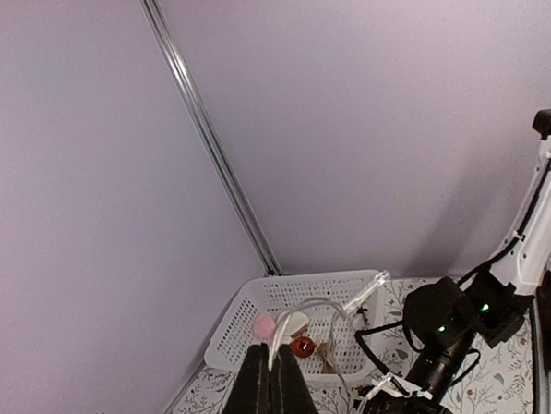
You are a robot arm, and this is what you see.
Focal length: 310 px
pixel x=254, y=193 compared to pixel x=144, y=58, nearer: Pixel x=144, y=58
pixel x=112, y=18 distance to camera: 57.1 cm
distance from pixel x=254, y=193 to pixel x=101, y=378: 60.6 cm
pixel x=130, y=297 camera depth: 59.7 cm
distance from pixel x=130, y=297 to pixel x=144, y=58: 54.9 cm
